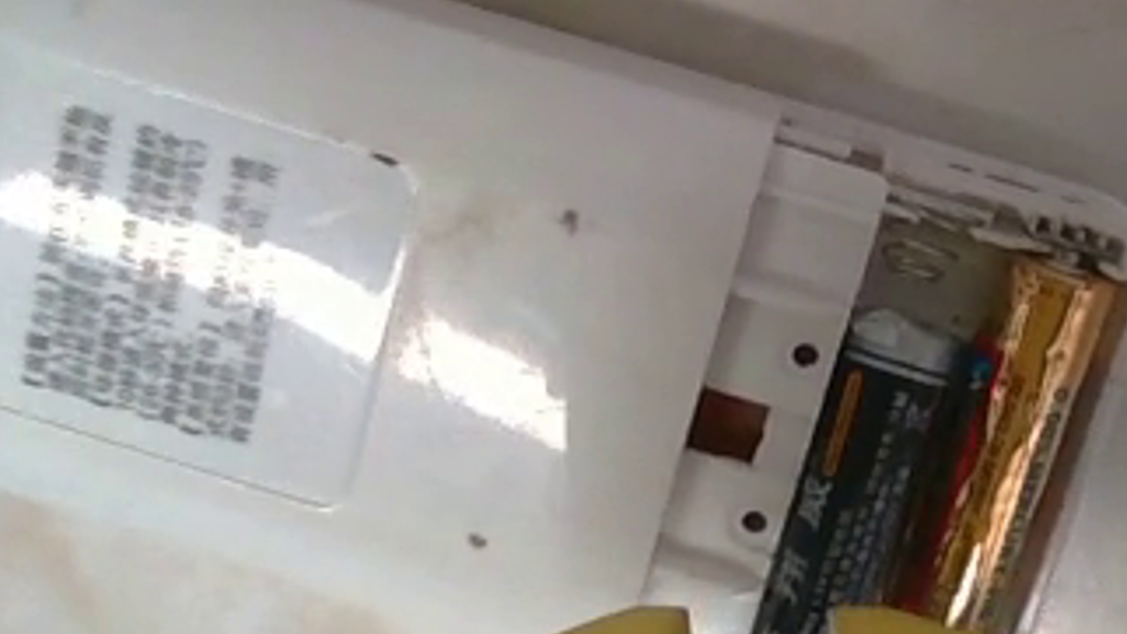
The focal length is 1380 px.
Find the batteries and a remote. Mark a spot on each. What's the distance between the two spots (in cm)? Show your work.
Batteries: at (869, 464), depth: about 11.6 cm
Remote: at (267, 250), depth: about 11.4 cm
Offset in the image plane: about 5.3 cm
Depth offset = 11.6 - 11.4 = 0.2 cm
Straight-line distance = sqrt(offset in the image plane^2 + depth offset^2) = sqrt(5.3^2 + 0.2^2) = 5.3 cm
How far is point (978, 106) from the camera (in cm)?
12.4
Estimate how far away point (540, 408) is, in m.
0.114
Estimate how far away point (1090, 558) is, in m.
0.131
